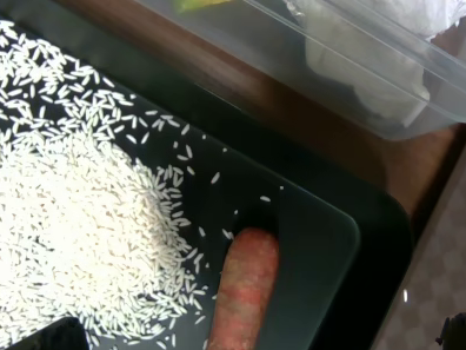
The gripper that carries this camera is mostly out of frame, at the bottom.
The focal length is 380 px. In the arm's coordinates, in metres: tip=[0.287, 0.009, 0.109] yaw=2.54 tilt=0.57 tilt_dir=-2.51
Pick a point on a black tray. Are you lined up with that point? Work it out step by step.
Black tray: at (332, 216)
Spot straight below the gripper: (219, 284)
Offset right in the picture: about 0.066 m
Offset up in the picture: about 0.036 m
Picture right, in the arm's axes = (cos(yaw), sin(yaw)) = (cos(2.54), sin(2.54)) = (-0.824, 0.566)
Picture up, in the arm's axes = (-sin(yaw), cos(yaw)) = (-0.566, -0.824)
Move = offset right * picture right + offset up * picture up = 0.066 * (-0.824, 0.566) + 0.036 * (-0.566, -0.824) = (-0.075, 0.008) m
Goal = tip + move = (0.287, 0.009) + (-0.075, 0.008) = (0.212, 0.017) m
Distance to move = sqrt((-0.075)^2 + 0.008^2) = 0.075 m
Lined up (within 0.02 m)? 0.075 >= 0.02, so no
